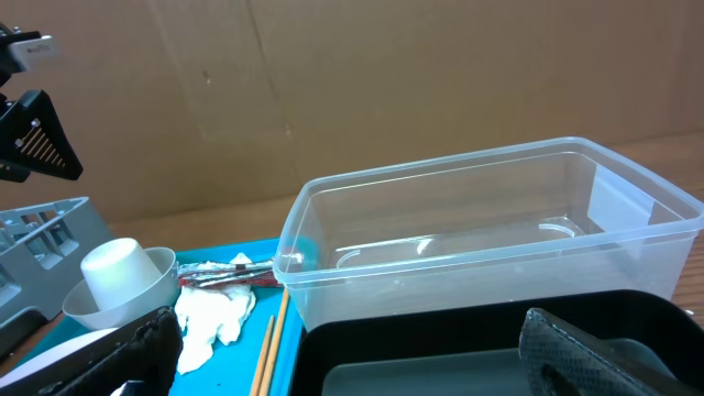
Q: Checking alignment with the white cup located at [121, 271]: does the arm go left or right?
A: left
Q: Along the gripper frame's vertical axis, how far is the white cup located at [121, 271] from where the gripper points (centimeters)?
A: 15.6 cm down
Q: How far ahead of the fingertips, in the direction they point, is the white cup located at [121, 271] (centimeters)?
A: 23.5 cm
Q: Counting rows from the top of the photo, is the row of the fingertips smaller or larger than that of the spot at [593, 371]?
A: smaller
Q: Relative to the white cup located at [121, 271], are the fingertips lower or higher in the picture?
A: lower
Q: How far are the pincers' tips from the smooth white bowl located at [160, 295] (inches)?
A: 14.5 in
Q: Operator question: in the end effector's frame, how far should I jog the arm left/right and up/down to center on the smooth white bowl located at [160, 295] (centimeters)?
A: 20.9 cm to the left; 18.9 cm down
